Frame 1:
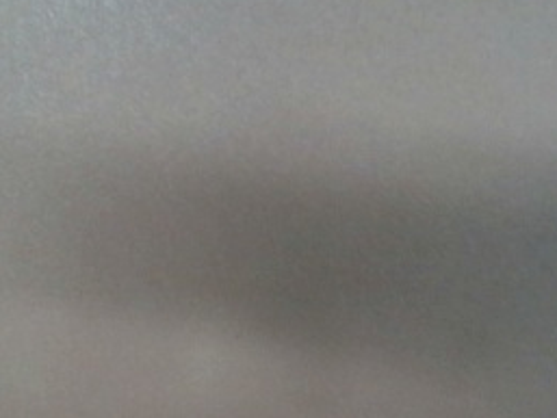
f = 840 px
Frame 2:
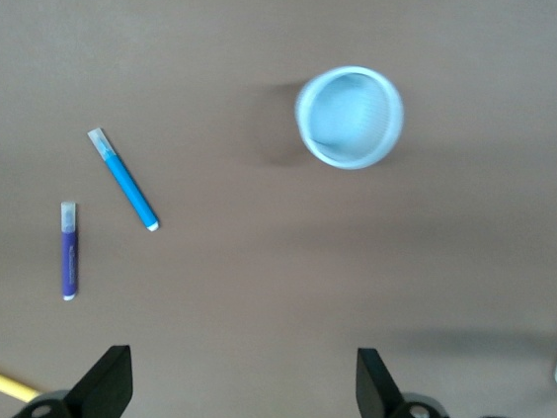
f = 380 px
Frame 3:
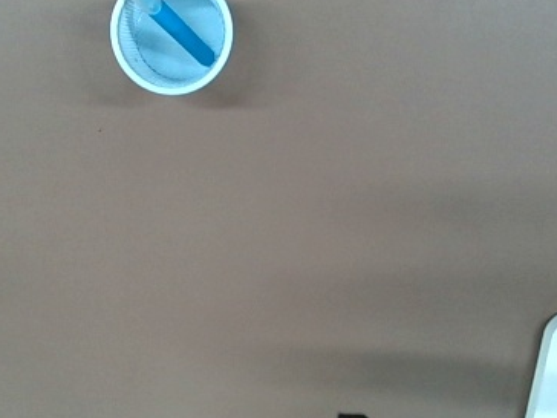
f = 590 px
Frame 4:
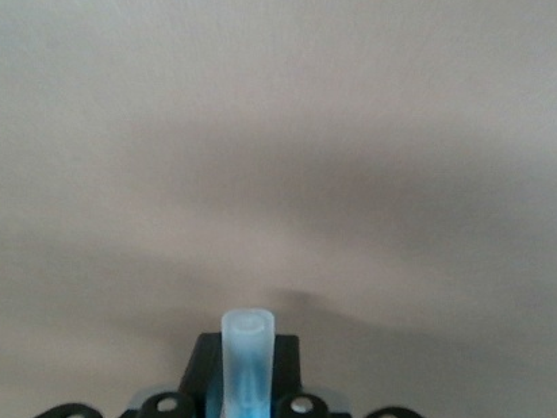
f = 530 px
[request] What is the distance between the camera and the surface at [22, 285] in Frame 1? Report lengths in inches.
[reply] About 6 inches from the camera.
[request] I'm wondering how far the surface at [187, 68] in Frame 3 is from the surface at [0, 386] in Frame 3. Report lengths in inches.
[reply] Somewhere around 15 inches.
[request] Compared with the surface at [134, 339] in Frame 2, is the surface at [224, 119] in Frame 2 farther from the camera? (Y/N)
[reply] N
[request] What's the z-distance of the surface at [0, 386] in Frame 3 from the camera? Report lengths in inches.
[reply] About 23 inches.
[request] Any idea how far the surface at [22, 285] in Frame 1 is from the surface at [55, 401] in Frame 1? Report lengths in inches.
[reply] They're about 1 inch apart.
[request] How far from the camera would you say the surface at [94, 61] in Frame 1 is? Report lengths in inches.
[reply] Around 6 inches.
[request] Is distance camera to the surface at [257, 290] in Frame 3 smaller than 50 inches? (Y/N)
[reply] Y
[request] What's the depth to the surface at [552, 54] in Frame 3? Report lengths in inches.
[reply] It's about 22 inches away.
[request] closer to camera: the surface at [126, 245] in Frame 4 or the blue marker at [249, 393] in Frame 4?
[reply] The blue marker at [249, 393] in Frame 4 is closer.
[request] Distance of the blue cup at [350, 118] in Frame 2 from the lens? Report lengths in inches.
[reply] Roughly 17 inches from the viewpoint.
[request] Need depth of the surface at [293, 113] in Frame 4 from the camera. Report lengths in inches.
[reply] The camera is 7 inches from the surface at [293, 113] in Frame 4.
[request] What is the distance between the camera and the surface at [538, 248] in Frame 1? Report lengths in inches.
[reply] Roughly 6 inches from the viewpoint.
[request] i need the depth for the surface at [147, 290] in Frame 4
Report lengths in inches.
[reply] That's 8 inches.
